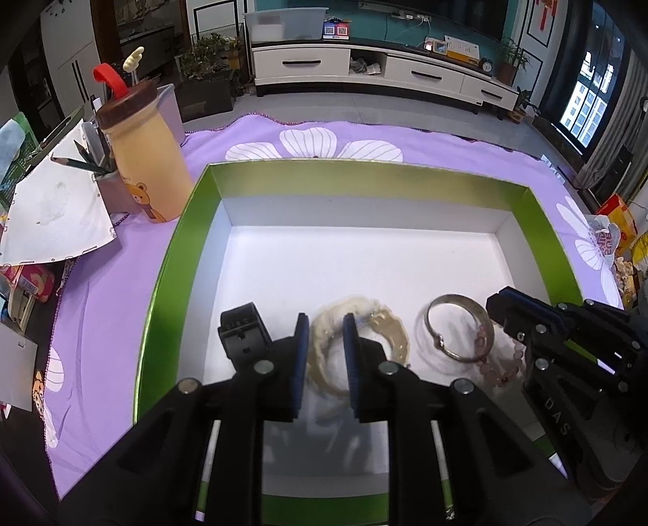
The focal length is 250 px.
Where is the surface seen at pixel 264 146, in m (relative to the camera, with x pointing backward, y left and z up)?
(-0.293, 0.077, 0.142)

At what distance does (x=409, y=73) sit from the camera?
1260 millimetres

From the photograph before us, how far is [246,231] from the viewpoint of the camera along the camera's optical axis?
21.5cm

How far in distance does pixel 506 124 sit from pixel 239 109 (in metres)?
2.185

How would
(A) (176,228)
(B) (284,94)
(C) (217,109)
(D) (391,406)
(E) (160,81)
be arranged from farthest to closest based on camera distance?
1. (E) (160,81)
2. (B) (284,94)
3. (C) (217,109)
4. (A) (176,228)
5. (D) (391,406)

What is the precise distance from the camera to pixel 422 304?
0.183 meters

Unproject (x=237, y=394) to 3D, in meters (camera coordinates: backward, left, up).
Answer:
(-0.063, 0.026, -0.041)

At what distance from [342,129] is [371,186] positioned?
7.50 inches

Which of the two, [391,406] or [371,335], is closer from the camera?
[391,406]

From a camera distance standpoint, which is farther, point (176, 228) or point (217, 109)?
point (217, 109)

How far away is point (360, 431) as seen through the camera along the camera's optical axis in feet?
0.433

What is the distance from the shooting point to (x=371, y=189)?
0.182m

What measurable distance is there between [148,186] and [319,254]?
0.574 feet

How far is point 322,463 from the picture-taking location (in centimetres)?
11.9

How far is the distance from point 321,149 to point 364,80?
1490 millimetres

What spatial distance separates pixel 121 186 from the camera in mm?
193

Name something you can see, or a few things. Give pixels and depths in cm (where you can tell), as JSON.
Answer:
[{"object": "pink bead bracelet", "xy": [501, 368]}, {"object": "yellow bear bottle", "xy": [141, 161], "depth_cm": 16.6}, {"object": "silver bangle", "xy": [457, 323]}, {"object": "green box", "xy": [169, 283], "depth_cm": 11.8}, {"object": "black watch", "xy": [243, 331], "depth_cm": 10.6}, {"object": "cream watch", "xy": [388, 327], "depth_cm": 14.9}]

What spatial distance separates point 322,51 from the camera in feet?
3.738
